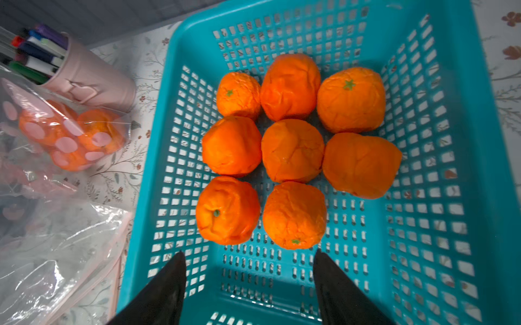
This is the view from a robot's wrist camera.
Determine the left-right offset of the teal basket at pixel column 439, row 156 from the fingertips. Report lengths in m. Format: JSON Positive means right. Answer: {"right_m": 0.132}
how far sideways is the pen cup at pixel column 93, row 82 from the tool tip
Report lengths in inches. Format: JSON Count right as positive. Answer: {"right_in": -10.8}
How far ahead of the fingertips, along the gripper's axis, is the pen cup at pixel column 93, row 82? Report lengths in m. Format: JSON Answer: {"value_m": 0.268}
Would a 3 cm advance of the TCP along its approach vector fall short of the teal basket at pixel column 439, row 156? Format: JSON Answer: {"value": true}
